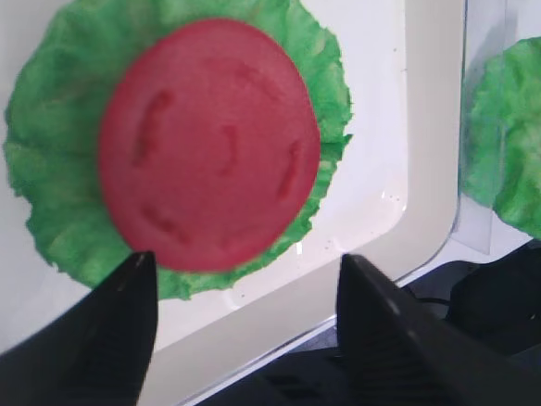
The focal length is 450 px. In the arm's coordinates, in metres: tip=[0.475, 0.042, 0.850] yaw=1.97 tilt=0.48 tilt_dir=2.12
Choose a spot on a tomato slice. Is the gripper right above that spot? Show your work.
Tomato slice: pixel (210, 143)
Going straight down, the gripper lands at: (209, 232)
Error right in the picture ≈ 0.001 m
Error up in the picture ≈ 0.029 m
Picture right, in the arm's axes = (cos(yaw), sin(yaw)) = (cos(1.97), sin(1.97)) = (-0.389, 0.921)
Picture up, in the arm's axes = (-sin(yaw), cos(yaw)) = (-0.921, -0.389)
Move = error right * picture right + error up * picture up = 0.001 * (-0.389, 0.921) + 0.029 * (-0.921, -0.389) = (-0.027, -0.010) m
Goal = tip + move = (0.475, 0.042) + (-0.027, -0.010) = (0.448, 0.032) m
Distance to move = sqrt((-0.027)^2 + (-0.010)^2) = 0.029 m
Lined up (within 0.02 m)? 0.029 >= 0.02, so no
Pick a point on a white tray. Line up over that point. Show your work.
White tray: pixel (394, 16)
Going straight down, the gripper lands at: (209, 232)
Error right in the picture ≈ 0.106 m
Error up in the picture ≈ 0.065 m
Picture right, in the arm's axes = (cos(yaw), sin(yaw)) = (cos(1.97), sin(1.97)) = (-0.389, 0.921)
Picture up, in the arm's axes = (-sin(yaw), cos(yaw)) = (-0.921, -0.389)
Move = error right * picture right + error up * picture up = 0.106 * (-0.389, 0.921) + 0.065 * (-0.921, -0.389) = (-0.101, 0.072) m
Goal = tip + move = (0.475, 0.042) + (-0.101, 0.072) = (0.374, 0.114) m
Distance to move = sqrt((-0.101)^2 + 0.072^2) = 0.124 m
Already lined up (within 0.02 m)? 0.124 >= 0.02, so no
